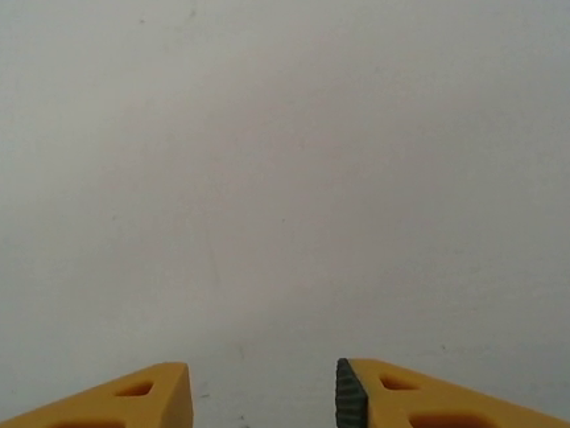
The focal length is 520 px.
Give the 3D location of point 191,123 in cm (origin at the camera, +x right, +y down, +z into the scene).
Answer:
(-4.5, -4.4, 24.6)

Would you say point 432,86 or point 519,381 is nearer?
point 519,381

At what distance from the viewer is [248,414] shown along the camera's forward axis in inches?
7.53

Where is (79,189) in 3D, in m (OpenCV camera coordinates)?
(-0.108, -0.013, 0.266)

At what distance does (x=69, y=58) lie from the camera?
0.306 m

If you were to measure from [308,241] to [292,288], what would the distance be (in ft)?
0.063

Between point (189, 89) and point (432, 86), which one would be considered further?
point (189, 89)

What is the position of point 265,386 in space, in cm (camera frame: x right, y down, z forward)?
(-0.7, 6.3, 19.2)

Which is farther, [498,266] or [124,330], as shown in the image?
[124,330]

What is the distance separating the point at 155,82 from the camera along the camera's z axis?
26.6 centimetres

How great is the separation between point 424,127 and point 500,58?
0.037m

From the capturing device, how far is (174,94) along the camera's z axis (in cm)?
25.7

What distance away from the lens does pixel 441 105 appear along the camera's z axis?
194mm

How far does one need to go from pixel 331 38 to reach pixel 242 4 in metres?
0.059

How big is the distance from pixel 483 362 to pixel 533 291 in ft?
0.089

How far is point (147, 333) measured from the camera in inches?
8.71

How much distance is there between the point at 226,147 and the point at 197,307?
0.072 metres

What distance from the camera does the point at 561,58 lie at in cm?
18.0

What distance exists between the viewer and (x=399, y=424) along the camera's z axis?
0.229 feet

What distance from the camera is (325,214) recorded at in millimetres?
202

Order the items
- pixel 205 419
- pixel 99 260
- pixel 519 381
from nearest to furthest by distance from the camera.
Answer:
pixel 519 381
pixel 205 419
pixel 99 260

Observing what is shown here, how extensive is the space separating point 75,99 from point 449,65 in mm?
206

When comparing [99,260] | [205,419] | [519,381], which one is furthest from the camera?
[99,260]
